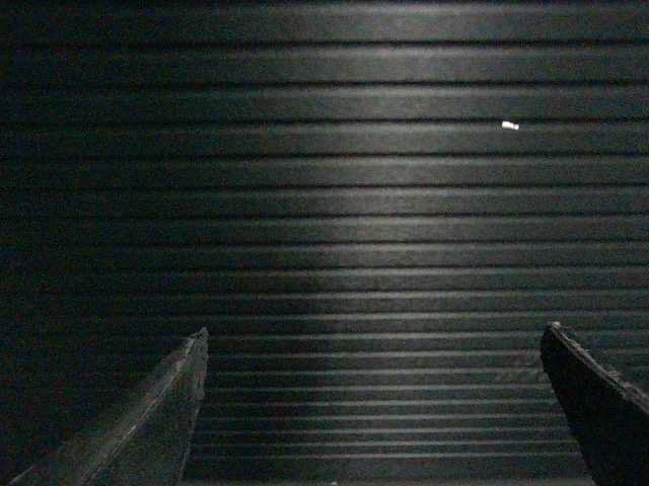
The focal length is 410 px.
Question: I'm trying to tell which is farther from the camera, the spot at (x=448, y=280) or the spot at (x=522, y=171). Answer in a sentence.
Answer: Checking the spot at (x=448, y=280) against the spot at (x=522, y=171), the farther from the camera turns out to be the spot at (x=448, y=280).

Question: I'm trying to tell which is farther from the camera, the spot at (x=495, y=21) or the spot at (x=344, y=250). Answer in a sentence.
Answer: Checking the spot at (x=495, y=21) against the spot at (x=344, y=250), the farther from the camera turns out to be the spot at (x=344, y=250).

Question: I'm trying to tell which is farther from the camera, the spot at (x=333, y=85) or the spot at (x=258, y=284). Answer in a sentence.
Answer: Checking the spot at (x=333, y=85) against the spot at (x=258, y=284), the farther from the camera turns out to be the spot at (x=258, y=284).

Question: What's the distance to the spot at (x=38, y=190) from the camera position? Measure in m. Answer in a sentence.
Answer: The distance from the camera to the spot at (x=38, y=190) comes out to 0.277 metres.

